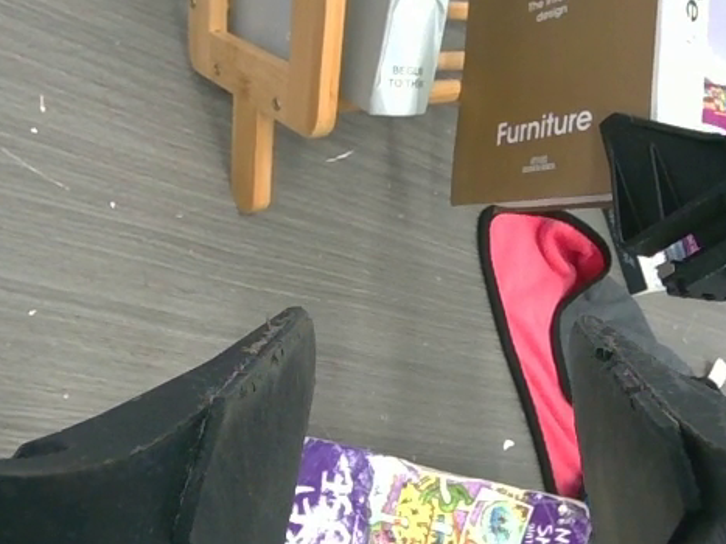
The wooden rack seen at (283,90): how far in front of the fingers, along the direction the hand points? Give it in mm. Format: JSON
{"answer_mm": 207}
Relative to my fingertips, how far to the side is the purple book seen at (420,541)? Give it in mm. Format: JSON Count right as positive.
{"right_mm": -13}
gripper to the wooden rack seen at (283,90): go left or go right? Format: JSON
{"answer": "left"}
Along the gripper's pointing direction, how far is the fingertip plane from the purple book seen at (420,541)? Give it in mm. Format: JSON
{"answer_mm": 25}
